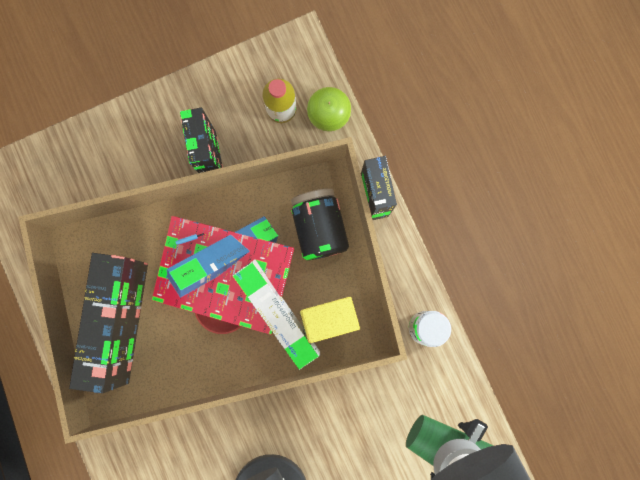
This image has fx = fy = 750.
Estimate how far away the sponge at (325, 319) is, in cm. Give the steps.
True span ~ 9.1 cm
Edge pixels: (304, 326), (354, 312)
Span in pixels = sqrt((354 - 304)**2 + (326 - 312)**2) = 52 px
Depth = focal length * true span / span in pixels = 750 * 9.1 / 52 = 131.2 cm
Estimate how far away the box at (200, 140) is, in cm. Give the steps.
True span ~ 11.1 cm
Edge pixels: (195, 108), (206, 170)
Span in pixels = sqrt((206 - 195)**2 + (170 - 108)**2) = 63 px
Depth = focal length * true span / span in pixels = 750 * 11.1 / 63 = 132.1 cm
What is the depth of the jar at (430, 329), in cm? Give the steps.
True span ~ 6.0 cm
Edge pixels: (430, 311), (430, 346)
Span in pixels = 346 - 311 = 35 px
Depth = focal length * true span / span in pixels = 750 * 6.0 / 35 = 128.6 cm
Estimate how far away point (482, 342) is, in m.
2.289
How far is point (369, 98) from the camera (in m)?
2.361
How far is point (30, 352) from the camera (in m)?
2.288
